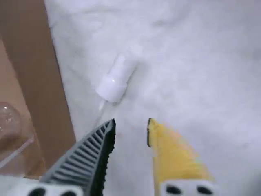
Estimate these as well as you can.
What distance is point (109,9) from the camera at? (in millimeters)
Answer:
Roughly 156 mm.
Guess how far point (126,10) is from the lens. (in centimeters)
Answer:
Roughly 15.3 cm.
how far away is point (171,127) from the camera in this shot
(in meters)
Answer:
Roughly 0.179 m.
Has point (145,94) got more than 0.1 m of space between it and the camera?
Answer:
Yes.
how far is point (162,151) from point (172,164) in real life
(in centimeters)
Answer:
Roughly 1.1 cm.
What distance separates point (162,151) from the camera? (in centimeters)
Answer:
Roughly 9.8 cm.
